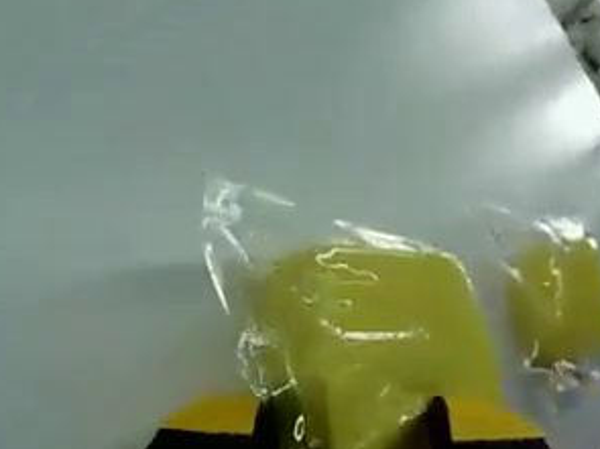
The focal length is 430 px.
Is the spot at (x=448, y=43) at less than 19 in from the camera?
yes
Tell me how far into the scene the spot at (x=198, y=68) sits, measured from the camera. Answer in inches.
about 5.9 in
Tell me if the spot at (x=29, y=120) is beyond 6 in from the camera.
no
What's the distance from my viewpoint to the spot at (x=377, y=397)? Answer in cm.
about 9.9 cm
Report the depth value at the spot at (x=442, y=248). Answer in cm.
about 19.9 cm
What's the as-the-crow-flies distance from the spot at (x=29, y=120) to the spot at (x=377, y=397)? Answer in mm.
about 124 mm
